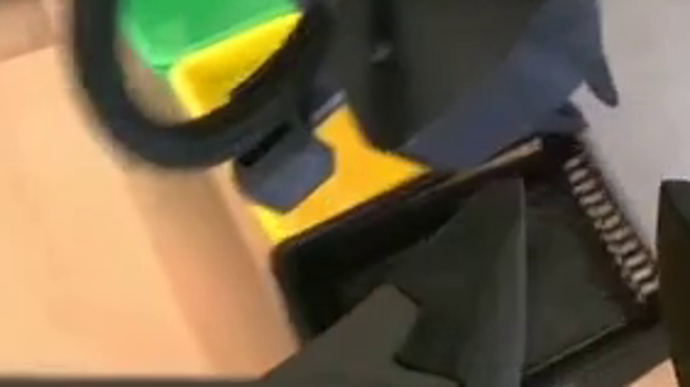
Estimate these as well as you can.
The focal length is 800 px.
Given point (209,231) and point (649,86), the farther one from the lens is point (649,86).
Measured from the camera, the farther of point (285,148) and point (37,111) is point (37,111).
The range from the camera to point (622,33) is 166.7 cm.
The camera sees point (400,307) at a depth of 7.3 cm.
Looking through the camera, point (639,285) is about 42.0 cm away.
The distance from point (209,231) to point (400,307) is 43.6 cm.
